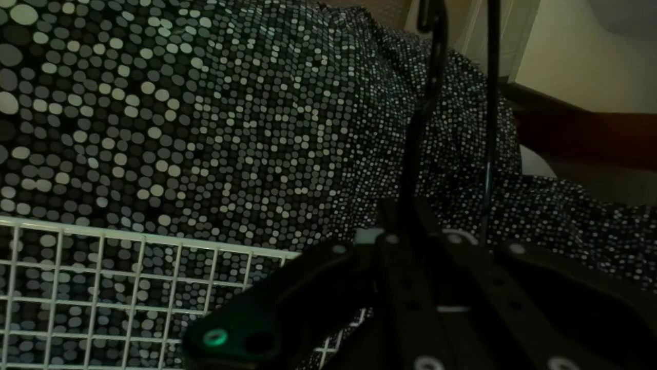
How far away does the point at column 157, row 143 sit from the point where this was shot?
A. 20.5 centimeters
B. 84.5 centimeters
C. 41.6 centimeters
C

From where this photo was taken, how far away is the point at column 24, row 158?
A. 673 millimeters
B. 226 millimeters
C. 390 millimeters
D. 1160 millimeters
C

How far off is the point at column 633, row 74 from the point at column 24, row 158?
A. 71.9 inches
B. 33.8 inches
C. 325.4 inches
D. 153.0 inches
B

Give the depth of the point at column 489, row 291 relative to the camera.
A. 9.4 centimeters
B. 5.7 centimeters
A

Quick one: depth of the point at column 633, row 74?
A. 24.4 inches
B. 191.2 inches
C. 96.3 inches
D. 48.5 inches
A

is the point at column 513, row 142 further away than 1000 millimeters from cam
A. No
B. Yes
A

